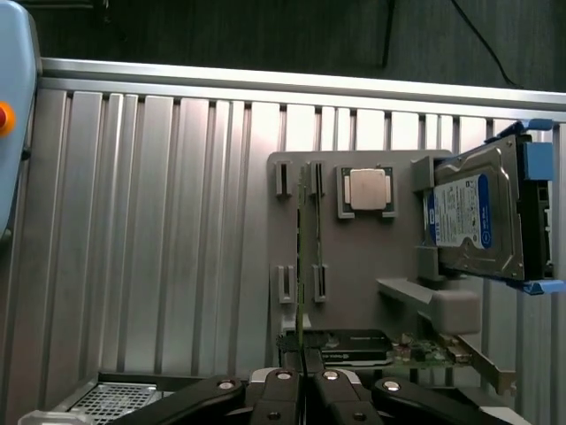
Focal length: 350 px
Is the square processor chip at 369,188 in excess of 60 cm from the lens?
Answer: no
I want to know how far the expansion card at 433,351 is from the camera. Use cm. Number only.
Answer: 31.9
Can you measure the hard drive at 473,213 to the parts holder at 355,266, in cm? Number only.
Answer: 13.3
Estimate, in the real 3D scene, the distance from pixel 256,191 to the square processor chip at 369,188. Use cm. Number only.
Answer: 12.2
Could you figure out which of the parts holder at 355,266 and the hard drive at 473,213 is farther away?
Answer: parts holder
What's the depth to the slatted desk at 177,222, in cm? Number only.
Answer: 38.0
Say whether pixel 256,191 is located less than 91 cm from the camera that shot this.
Answer: yes
Estimate, in the real 3D scene, the distance from the slatted desk at 177,222 to the expansion card at 433,351. Use cm. Number only.
Answer: 28.7
